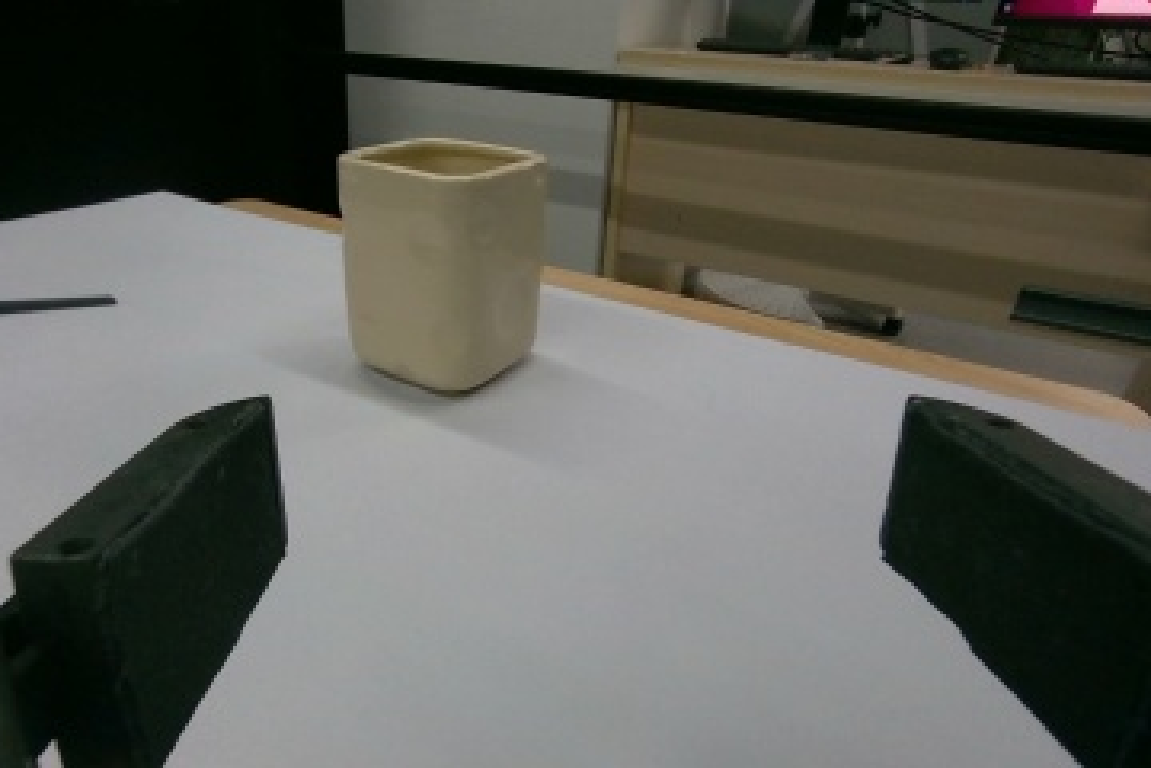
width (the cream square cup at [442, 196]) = 0.095 m.
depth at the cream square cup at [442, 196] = 0.289 m.
